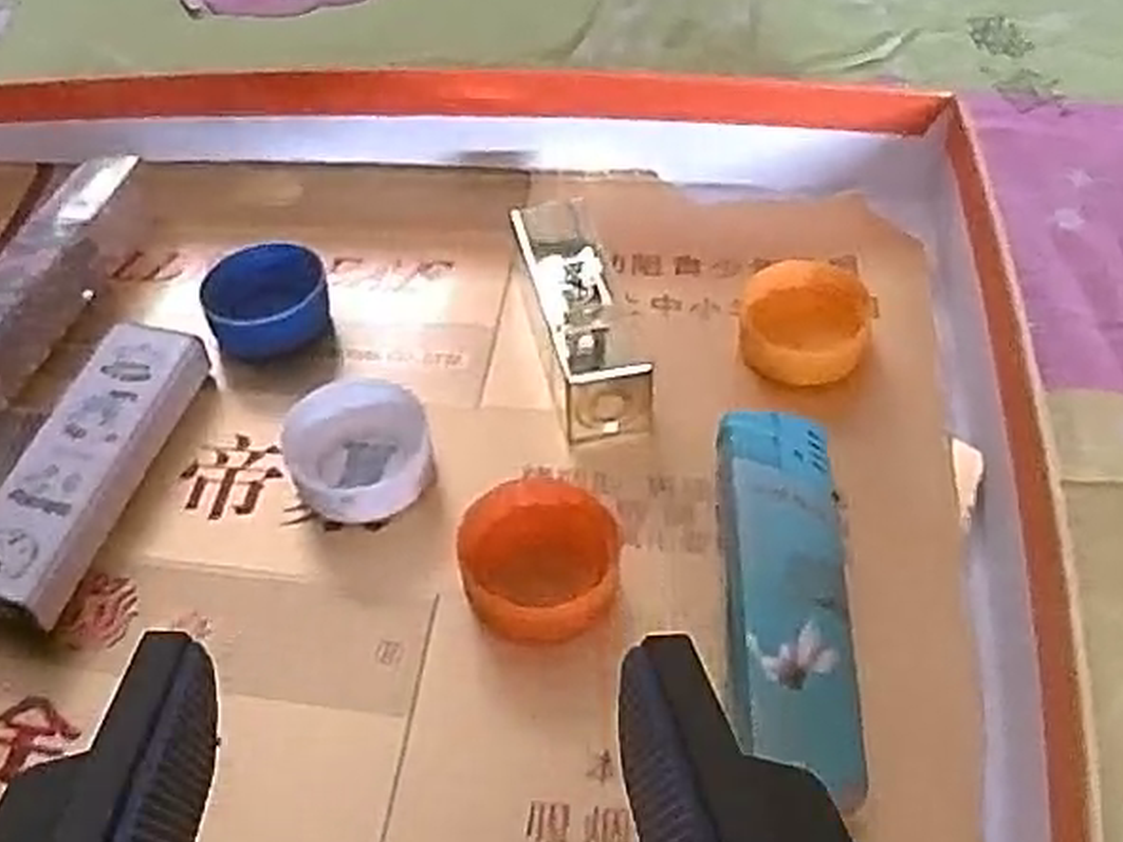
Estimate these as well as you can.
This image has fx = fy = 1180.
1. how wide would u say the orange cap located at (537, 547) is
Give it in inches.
1.2 inches
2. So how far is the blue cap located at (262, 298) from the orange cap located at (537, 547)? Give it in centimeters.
10.0 centimeters
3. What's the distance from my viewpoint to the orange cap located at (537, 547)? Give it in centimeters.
21.8 centimeters
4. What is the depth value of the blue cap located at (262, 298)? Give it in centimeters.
28.0 centimeters
